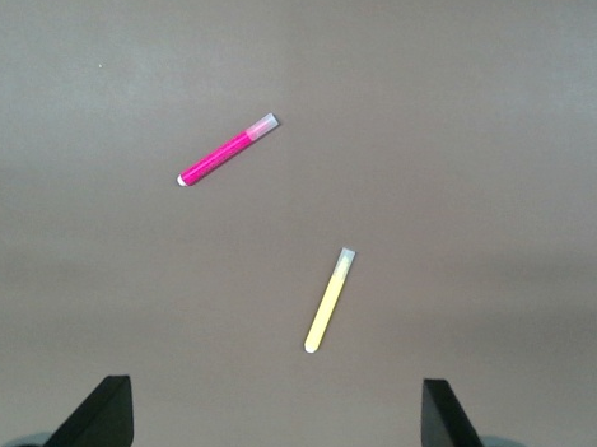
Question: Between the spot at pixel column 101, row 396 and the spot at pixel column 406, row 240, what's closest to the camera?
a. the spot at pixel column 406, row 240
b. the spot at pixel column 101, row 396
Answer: b

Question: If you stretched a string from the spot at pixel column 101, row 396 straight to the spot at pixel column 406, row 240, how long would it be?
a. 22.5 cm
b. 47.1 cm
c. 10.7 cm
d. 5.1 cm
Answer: b

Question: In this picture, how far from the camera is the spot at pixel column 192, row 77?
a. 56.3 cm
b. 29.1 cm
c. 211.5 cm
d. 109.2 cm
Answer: a

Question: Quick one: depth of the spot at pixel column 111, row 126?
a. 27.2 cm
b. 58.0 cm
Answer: b

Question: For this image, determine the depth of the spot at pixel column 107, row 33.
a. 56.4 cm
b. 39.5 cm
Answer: a

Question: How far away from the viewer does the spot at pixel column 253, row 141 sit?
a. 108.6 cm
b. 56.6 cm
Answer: b

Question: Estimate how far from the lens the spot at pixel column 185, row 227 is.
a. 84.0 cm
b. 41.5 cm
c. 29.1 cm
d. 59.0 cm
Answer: d

